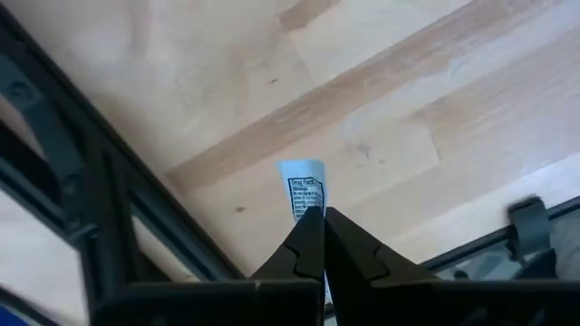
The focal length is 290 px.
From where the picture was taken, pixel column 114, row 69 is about 17 centimeters away.
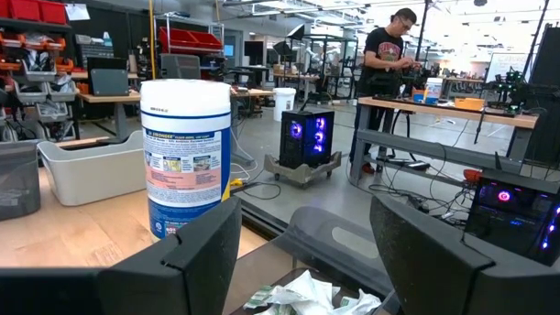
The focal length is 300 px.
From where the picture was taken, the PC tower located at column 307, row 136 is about 239 centimeters away.
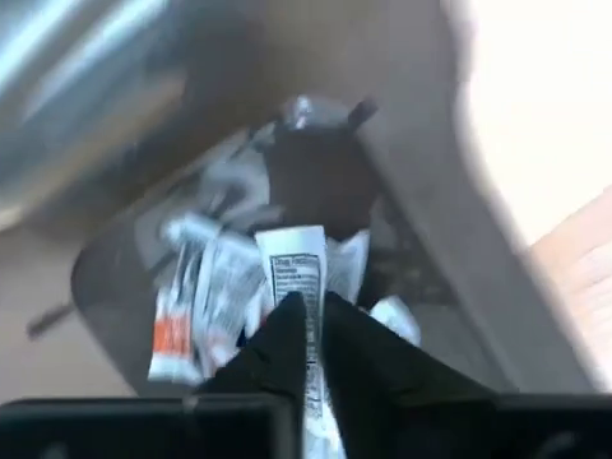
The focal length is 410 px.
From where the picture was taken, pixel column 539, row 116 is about 14 centimeters away.
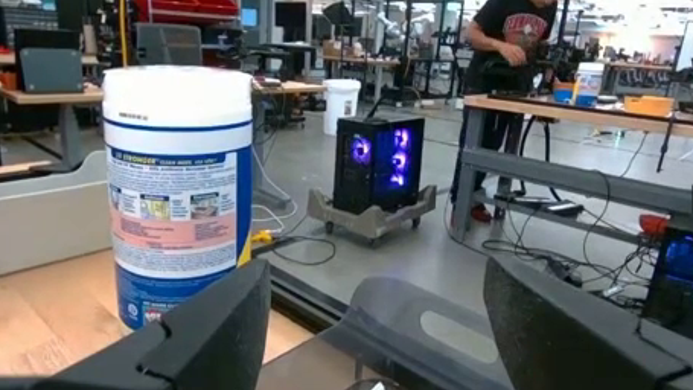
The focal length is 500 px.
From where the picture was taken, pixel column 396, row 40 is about 493 centimeters away.
